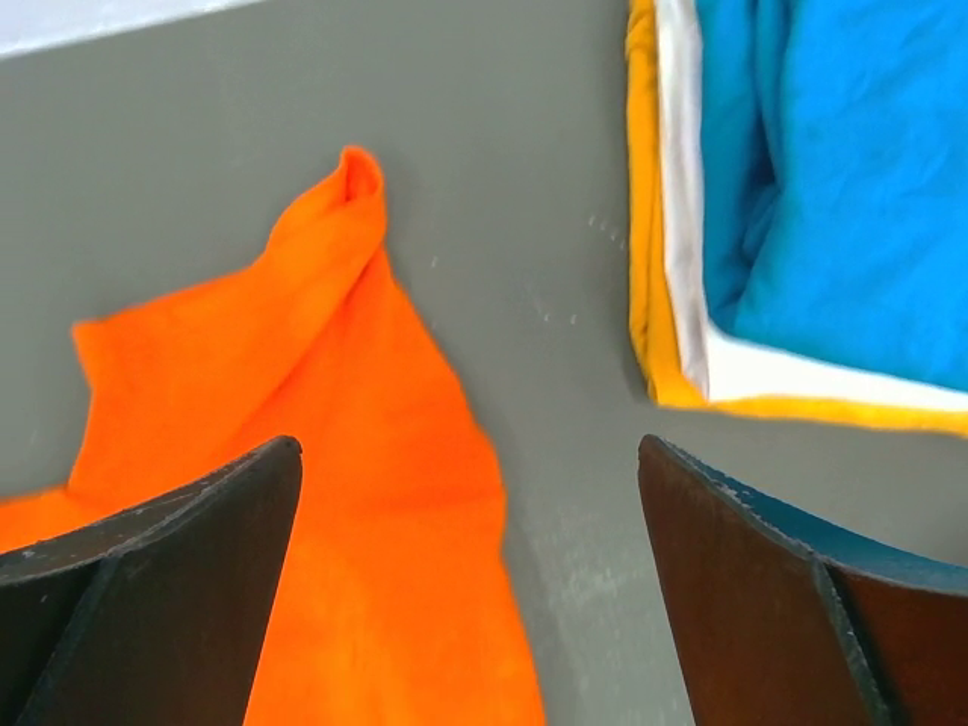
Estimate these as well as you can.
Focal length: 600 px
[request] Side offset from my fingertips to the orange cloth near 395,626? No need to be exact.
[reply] 3 centimeters to the left
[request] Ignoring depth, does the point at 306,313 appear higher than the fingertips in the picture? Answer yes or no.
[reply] yes
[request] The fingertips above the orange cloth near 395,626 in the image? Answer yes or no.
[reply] yes
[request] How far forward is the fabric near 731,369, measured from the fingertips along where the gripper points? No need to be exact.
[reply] approx. 6 centimeters
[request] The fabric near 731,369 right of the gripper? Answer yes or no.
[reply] yes
